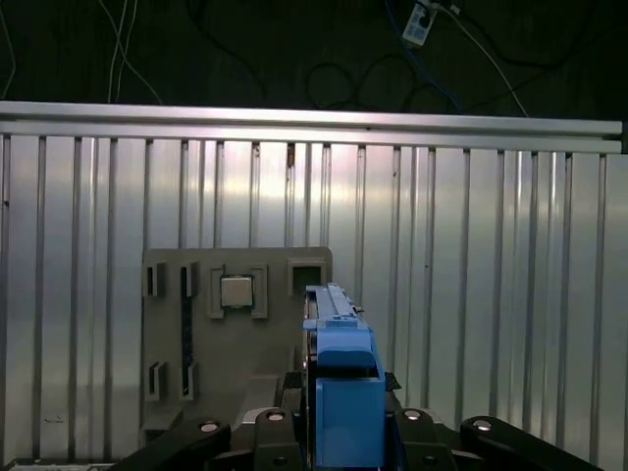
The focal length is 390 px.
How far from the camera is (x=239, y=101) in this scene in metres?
1.26

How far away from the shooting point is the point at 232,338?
0.43 metres

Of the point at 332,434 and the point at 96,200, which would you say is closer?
the point at 332,434

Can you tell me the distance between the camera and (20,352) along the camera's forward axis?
0.43m

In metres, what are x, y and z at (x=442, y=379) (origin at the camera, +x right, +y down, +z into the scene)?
(0.149, 0.159, 0.443)

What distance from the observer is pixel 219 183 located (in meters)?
0.44

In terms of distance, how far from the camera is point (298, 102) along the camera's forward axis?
1.27 meters

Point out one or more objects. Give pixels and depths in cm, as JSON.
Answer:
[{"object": "disk", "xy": [339, 335], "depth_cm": 12.5}, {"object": "grey fixture plate", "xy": [178, 393], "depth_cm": 42.9}]

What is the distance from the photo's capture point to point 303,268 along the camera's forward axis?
1.378ft

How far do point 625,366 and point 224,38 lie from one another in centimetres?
131.3

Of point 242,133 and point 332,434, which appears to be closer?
point 332,434

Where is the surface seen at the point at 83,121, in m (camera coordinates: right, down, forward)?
(-0.260, -0.136, 0.440)

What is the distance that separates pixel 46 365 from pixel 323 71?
44.61 inches

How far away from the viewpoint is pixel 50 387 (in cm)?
43.5

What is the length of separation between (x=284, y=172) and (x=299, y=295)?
140 mm

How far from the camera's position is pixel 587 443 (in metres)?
0.45

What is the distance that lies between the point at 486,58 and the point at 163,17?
1070 millimetres
